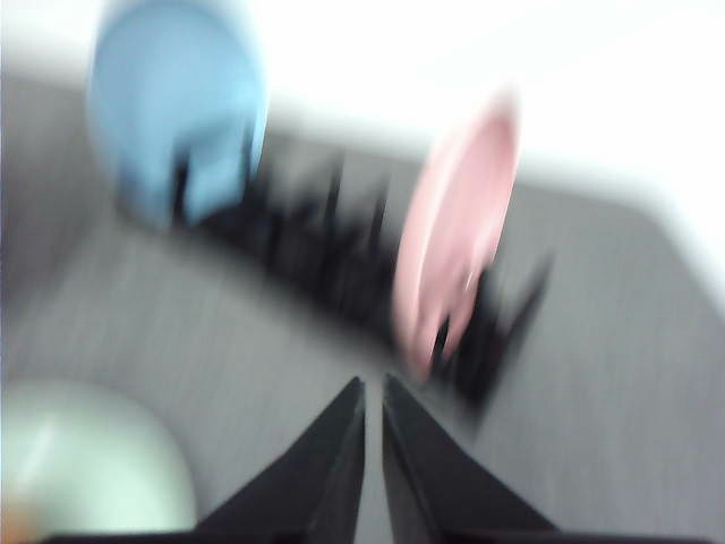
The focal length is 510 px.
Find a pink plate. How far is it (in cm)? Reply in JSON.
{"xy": [457, 212], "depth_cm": 44.1}
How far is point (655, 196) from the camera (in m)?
0.78
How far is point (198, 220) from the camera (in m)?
0.50
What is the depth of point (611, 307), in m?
0.56
